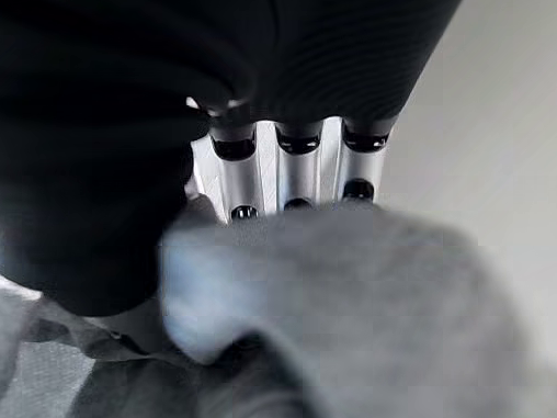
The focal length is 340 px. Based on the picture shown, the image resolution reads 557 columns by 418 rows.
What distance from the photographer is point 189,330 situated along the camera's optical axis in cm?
8.6

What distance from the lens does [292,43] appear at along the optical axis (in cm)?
7.0

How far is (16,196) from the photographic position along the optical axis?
0.064 meters

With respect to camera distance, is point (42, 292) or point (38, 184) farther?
point (42, 292)

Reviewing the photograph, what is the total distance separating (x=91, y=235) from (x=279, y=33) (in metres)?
0.054

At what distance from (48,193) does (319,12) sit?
0.057 meters

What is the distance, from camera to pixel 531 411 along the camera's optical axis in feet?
0.248

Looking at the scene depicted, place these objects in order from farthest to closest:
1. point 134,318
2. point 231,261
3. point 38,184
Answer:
point 134,318 → point 231,261 → point 38,184

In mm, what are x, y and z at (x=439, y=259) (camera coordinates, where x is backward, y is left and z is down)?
(-95, -45, 14)

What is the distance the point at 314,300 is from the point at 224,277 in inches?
0.87

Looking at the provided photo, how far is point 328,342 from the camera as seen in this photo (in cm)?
7.5

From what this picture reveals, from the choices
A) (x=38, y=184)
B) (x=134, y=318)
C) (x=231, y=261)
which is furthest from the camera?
(x=134, y=318)

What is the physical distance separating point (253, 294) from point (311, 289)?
0.014 m

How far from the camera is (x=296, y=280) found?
8.2 centimetres

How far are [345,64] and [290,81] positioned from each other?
0.012 metres

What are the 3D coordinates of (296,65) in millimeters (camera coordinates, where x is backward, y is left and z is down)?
(-75, -4, -30)

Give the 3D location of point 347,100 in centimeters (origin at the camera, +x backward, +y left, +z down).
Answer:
(-8.9, -1.7, -2.7)

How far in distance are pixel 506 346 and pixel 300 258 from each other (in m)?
0.054

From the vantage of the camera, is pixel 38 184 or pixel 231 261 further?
pixel 231 261

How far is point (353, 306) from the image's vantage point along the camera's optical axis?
8.0 centimetres

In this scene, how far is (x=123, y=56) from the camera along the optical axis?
0.171 feet

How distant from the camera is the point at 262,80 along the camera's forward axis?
0.078m
